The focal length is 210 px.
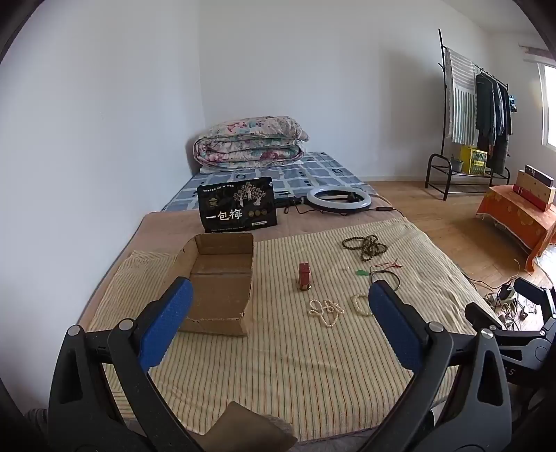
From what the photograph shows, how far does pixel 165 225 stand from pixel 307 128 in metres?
1.46

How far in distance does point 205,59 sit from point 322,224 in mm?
1691

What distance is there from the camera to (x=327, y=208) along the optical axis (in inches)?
28.26

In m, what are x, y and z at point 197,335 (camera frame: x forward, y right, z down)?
(0.334, -0.149, 0.214)

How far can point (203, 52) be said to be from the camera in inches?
51.67

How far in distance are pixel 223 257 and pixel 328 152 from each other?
62.74 inches

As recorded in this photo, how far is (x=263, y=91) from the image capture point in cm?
154.7

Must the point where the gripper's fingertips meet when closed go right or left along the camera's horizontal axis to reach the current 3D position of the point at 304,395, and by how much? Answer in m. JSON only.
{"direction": "right", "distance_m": 0.038}

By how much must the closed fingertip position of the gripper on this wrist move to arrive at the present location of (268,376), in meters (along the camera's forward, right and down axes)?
(0.137, -0.016, 0.209)

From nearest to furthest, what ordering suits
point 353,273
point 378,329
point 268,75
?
point 378,329 → point 353,273 → point 268,75

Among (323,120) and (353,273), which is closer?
(353,273)

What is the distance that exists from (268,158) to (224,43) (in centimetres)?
114.0

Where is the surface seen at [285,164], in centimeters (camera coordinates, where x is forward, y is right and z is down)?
(139.4, 4.3, -36.7)

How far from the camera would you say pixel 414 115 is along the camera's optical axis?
1669 mm

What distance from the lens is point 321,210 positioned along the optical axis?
733 millimetres

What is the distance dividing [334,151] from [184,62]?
1454 millimetres

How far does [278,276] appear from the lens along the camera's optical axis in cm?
47.2

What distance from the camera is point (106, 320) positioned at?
326 millimetres

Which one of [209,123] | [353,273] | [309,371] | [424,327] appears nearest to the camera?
[424,327]

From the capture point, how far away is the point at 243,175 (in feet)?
4.09

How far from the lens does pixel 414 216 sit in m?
1.33

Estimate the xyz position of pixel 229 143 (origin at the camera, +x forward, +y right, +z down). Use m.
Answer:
(1.280, -0.314, -0.484)

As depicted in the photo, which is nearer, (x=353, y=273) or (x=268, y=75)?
(x=353, y=273)

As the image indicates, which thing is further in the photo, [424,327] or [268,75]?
[268,75]

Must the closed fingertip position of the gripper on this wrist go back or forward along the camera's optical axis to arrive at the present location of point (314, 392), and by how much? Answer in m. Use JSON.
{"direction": "forward", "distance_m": 0.107}

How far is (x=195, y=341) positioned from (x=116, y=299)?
0.25 meters

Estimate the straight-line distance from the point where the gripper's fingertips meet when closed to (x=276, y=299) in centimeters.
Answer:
30.8
